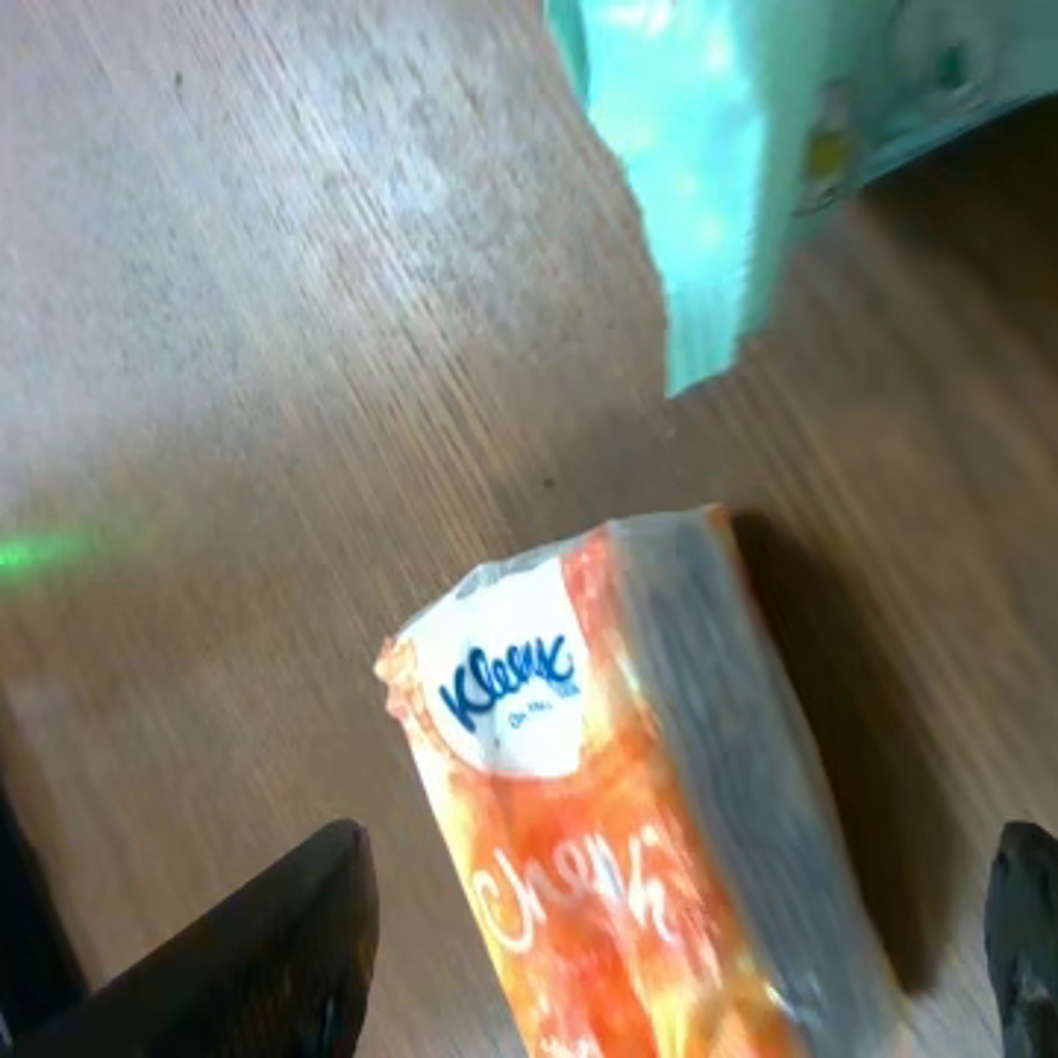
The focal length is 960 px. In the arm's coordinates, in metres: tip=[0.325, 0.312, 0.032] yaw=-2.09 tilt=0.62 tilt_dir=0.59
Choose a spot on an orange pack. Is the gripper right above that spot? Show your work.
Orange pack: pixel (627, 797)
Where the gripper would land: (776, 788)
Gap right in the image ≈ -0.014 m
Gap up in the image ≈ -0.001 m
Image right, in the arm's axes = (cos(yaw), sin(yaw)) = (cos(-2.09), sin(-2.09)) = (-0.496, -0.868)
Image up, in the arm's axes = (-sin(yaw), cos(yaw)) = (0.868, -0.496)
Move = gap right × image right + gap up × image up = -0.014 × (-0.496, -0.868) + (-0.001) × (0.868, -0.496) = (0.006, 0.013) m
Goal = tip + move = (0.325, 0.312) + (0.006, 0.013) = (0.331, 0.325) m
Distance to move = √(0.006² + 0.013²) = 0.014 m
Lined up (within 0.02 m)? 0.014 < 0.02, so yes
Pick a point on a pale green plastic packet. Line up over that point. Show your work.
Pale green plastic packet: pixel (765, 101)
Where the gripper would land: (776, 788)
Gap right in the image ≈ 0.009 m
Gap up in the image ≈ 0.072 m
Image right, in the arm's axes = (cos(yaw), sin(yaw)) = (cos(-2.09), sin(-2.09)) = (-0.496, -0.868)
Image up, in the arm's axes = (-sin(yaw), cos(yaw)) = (0.868, -0.496)
Move = gap right × image right + gap up × image up = 0.009 × (-0.496, -0.868) + 0.072 × (0.868, -0.496) = (0.058, -0.044) m
Goal = tip + move = (0.325, 0.312) + (0.058, -0.044) = (0.383, 0.268) m
Distance to move = √(0.058² + (-0.044)²) = 0.073 m
Lined up before the move (within 0.02 m)? 0.073 ≥ 0.02, so no
